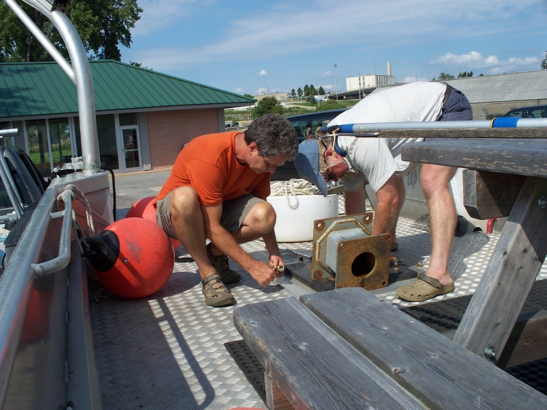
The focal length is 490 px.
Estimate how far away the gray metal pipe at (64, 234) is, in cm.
130.3
